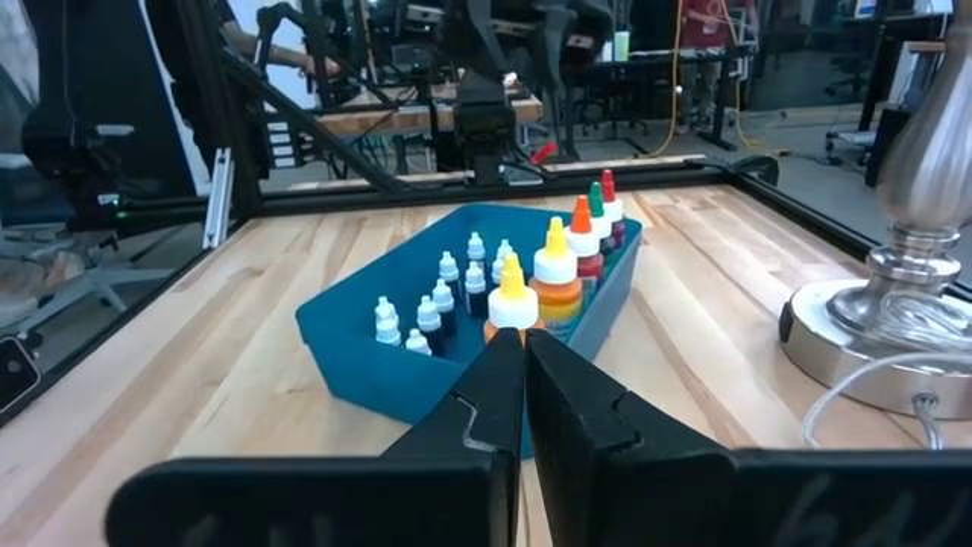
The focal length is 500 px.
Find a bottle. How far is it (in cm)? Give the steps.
Pixel: (514, 303)
Endpoints: (488, 297), (538, 297)
Size in the image = 538 - 488 = 50 px
True size ≈ 2.7 cm
Depth = focal length * true size / size in the image = 500 * 2.7 / 50 = 27.0 cm
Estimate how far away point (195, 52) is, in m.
0.629
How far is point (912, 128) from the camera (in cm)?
29.4
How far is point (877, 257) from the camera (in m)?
0.323
